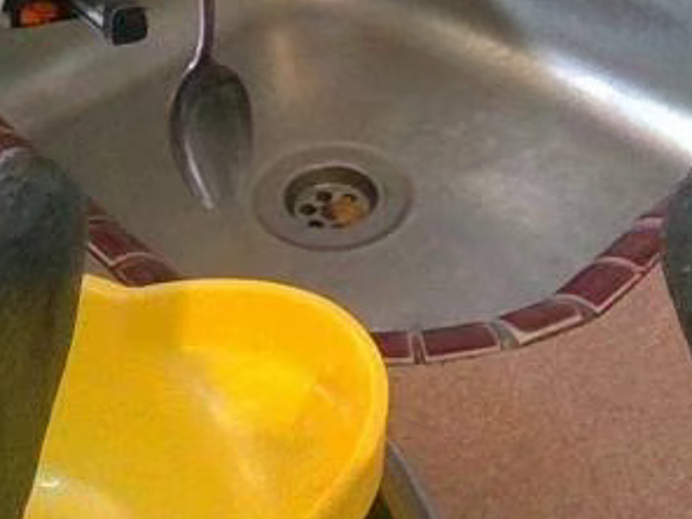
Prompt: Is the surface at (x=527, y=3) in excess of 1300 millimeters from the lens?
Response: No

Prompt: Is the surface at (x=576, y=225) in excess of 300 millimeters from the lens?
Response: Yes

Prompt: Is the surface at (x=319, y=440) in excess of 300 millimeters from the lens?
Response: No

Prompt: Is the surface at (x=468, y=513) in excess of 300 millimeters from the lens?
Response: No

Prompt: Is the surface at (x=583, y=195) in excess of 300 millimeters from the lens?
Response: Yes

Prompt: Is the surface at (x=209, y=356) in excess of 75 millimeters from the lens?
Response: Yes

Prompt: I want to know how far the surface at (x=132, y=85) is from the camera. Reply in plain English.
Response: The surface at (x=132, y=85) lies at roughly 572 millimeters from the camera.

